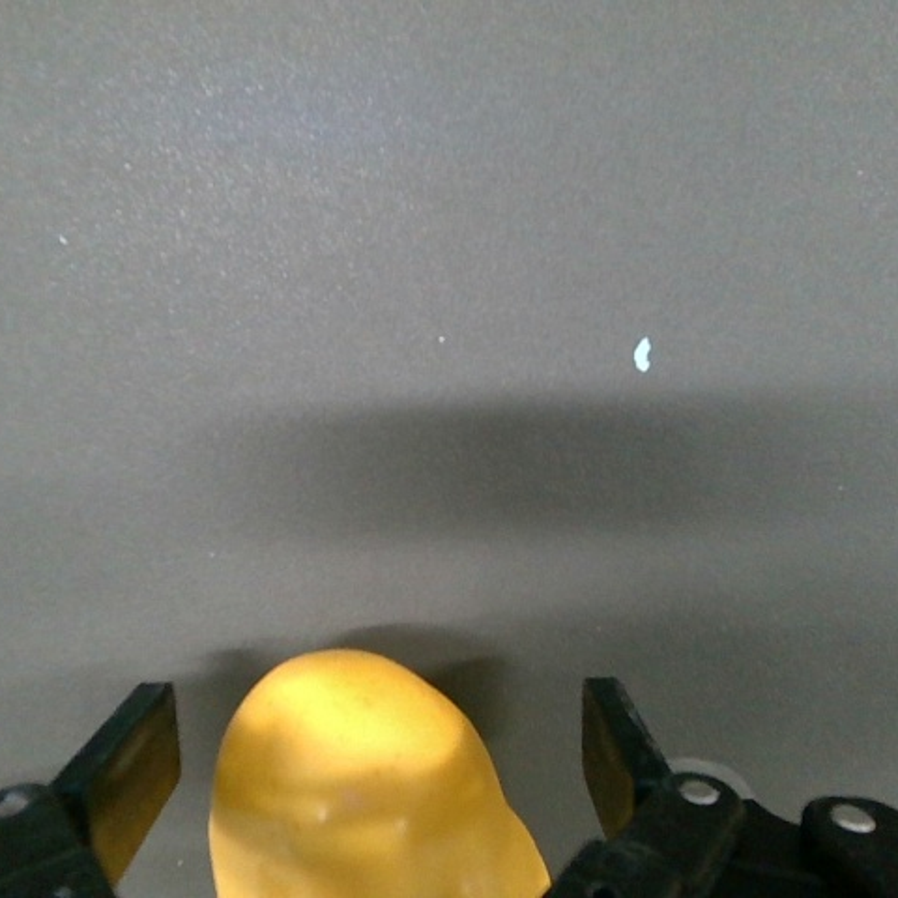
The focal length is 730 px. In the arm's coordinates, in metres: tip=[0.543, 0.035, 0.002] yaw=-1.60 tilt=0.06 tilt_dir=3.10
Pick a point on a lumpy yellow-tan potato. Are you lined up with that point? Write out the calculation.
Lumpy yellow-tan potato: at (358, 790)
Where the gripper would land: (383, 731)
Gap right in the picture ≈ -0.003 m
Gap up in the picture ≈ 0.005 m (measured in the arm's xy plane; from this camera angle, the point appears below the landing spot)
Picture right, in the arm's axes = (cos(yaw), sin(yaw)) = (cos(-1.60), sin(-1.60)) = (-0.029, -1.000)
Picture up, in the arm's axes = (-sin(yaw), cos(yaw)) = (1.000, -0.029)
Move = gap right × picture right + gap up × picture up = -0.003 × (-0.029, -1.000) + 0.005 × (1.000, -0.029) = (0.005, 0.003) m
Target = tip + move = (0.543, 0.035) + (0.005, 0.003) = (0.548, 0.038) m
Distance to move = √(0.005² + 0.003²) = 0.006 m
Lined up (within 0.02 m)? 0.006 < 0.02, so yes
